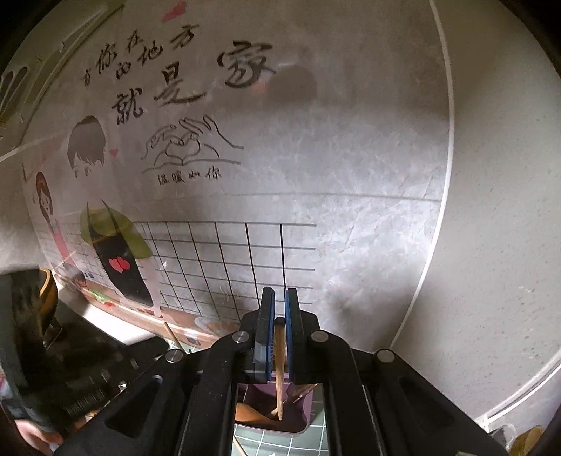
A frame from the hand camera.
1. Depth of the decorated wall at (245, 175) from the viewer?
~21.8 cm
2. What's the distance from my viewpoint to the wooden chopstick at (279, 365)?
~11.1 cm
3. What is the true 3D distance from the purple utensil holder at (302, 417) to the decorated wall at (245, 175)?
~31.7 cm
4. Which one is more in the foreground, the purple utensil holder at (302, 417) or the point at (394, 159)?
The point at (394, 159)
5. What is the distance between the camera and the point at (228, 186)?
~22.7 cm
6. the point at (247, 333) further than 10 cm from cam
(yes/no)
No
